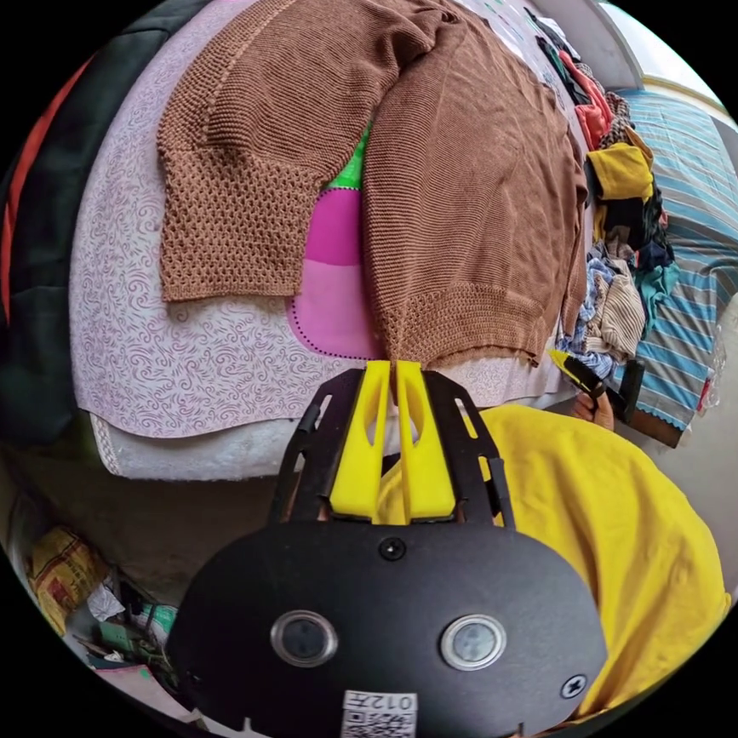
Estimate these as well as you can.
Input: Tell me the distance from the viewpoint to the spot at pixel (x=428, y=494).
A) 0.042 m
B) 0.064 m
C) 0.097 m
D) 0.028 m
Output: B
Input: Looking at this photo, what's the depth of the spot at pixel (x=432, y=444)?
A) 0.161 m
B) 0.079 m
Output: B
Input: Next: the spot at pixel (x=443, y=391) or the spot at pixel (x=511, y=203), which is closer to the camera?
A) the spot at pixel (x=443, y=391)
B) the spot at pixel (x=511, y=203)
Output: A
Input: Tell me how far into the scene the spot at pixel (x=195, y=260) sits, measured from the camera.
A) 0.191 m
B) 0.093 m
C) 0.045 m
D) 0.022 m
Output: B
